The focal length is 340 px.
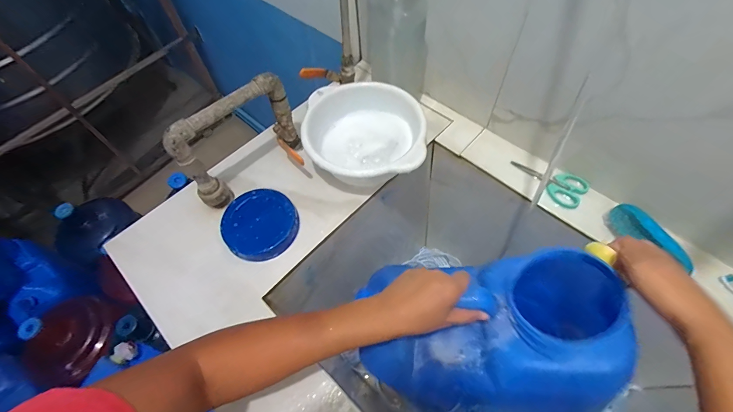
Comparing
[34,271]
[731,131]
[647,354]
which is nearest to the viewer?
[731,131]

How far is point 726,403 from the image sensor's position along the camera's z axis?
241mm

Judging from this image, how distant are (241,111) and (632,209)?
93.2 centimetres

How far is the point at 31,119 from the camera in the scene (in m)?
1.393

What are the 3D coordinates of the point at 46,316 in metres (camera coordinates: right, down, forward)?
(-0.920, 0.319, 0.963)

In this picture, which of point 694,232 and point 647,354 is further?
point 647,354

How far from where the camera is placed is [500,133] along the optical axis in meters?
0.630

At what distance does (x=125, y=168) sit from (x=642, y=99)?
2.119m

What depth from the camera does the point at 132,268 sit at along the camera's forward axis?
0.547m

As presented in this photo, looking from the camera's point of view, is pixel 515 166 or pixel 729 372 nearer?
pixel 729 372

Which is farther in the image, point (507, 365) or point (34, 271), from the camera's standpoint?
point (34, 271)

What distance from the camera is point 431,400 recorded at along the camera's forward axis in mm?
469

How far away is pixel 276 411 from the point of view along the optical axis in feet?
1.396

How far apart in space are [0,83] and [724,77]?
6.411 ft

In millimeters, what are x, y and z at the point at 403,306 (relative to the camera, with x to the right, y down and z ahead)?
(42, 113, 379)

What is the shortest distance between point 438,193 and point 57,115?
61.82 inches

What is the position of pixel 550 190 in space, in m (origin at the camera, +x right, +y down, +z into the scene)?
(0.309, -0.027, 0.564)

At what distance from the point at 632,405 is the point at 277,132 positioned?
2.770ft

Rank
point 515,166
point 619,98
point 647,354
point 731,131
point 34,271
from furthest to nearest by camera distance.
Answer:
point 34,271, point 647,354, point 515,166, point 619,98, point 731,131

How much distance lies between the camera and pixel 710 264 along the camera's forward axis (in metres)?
0.474

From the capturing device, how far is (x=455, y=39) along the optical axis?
595mm

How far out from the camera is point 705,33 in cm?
34.5

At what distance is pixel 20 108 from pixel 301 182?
1.509 metres
